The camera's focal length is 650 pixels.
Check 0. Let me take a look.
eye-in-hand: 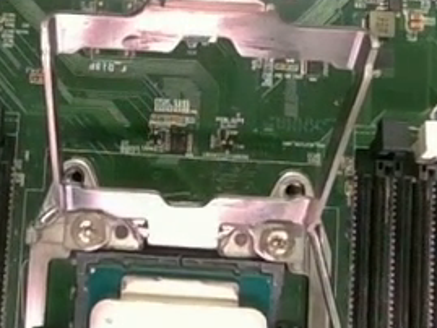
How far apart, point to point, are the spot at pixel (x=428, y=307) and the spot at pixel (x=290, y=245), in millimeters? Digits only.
38
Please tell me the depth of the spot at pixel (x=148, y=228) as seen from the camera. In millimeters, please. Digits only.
161
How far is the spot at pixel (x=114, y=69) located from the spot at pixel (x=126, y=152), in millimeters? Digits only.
22
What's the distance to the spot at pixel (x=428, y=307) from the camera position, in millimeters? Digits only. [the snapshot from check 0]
171
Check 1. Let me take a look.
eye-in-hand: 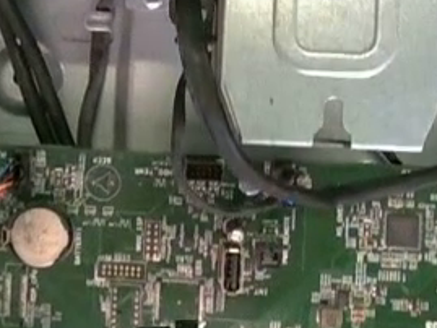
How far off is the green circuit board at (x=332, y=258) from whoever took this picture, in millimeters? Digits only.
230
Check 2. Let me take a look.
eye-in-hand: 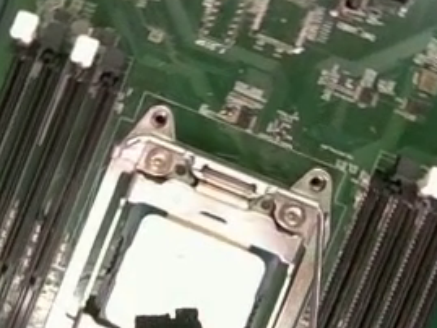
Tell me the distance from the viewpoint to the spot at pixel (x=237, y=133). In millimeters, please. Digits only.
217
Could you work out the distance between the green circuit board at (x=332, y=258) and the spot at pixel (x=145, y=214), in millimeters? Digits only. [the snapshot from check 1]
65
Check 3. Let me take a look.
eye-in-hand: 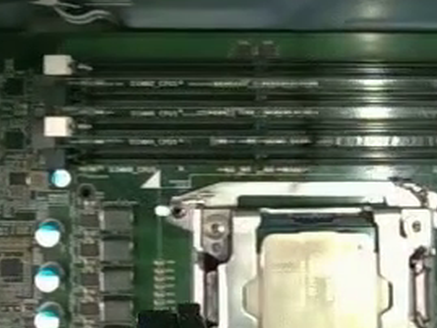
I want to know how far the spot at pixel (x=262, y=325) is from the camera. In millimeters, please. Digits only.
228
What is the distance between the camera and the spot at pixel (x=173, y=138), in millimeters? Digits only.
226
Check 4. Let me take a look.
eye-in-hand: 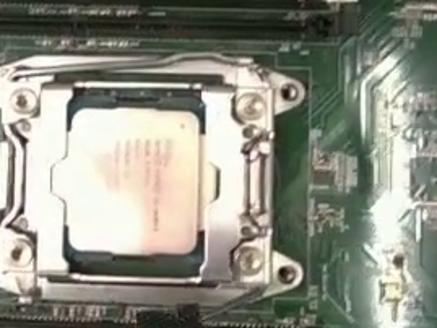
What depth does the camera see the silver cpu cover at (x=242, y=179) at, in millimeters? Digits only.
197
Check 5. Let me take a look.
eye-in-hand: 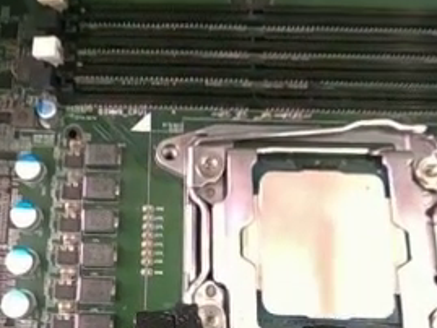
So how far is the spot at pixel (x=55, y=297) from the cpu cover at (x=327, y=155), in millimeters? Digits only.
95
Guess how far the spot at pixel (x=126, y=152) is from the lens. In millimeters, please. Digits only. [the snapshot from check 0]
165
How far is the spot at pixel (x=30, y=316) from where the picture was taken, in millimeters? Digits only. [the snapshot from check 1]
225
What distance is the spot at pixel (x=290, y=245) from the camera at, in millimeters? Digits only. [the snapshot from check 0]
165
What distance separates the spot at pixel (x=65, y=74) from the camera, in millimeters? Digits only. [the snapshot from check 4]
196
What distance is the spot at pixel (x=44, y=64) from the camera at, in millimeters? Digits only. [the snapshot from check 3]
202
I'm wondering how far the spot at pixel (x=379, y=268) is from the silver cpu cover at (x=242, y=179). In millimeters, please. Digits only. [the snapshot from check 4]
51
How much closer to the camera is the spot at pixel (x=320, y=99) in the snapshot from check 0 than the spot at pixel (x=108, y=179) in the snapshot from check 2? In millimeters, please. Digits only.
42
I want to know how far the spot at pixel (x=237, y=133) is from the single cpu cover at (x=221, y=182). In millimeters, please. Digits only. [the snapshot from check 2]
17
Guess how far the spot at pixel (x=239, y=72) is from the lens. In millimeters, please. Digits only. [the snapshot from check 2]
214
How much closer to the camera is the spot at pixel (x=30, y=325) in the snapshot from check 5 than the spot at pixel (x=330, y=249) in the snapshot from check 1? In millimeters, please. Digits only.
35
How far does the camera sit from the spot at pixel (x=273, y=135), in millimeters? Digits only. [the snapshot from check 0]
170
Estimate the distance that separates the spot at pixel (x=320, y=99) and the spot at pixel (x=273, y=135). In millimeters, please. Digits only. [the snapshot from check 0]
15
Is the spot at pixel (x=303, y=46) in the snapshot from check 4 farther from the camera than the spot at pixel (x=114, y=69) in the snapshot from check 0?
yes
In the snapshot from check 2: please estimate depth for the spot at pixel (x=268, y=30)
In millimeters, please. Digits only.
213
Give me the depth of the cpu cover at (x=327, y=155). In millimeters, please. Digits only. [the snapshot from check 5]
212
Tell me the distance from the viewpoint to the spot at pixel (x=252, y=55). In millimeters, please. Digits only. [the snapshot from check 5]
220
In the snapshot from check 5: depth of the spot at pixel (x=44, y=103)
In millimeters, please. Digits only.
203
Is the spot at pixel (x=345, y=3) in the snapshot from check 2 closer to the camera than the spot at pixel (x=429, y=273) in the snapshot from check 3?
yes
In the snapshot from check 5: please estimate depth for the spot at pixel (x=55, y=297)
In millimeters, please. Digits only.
197
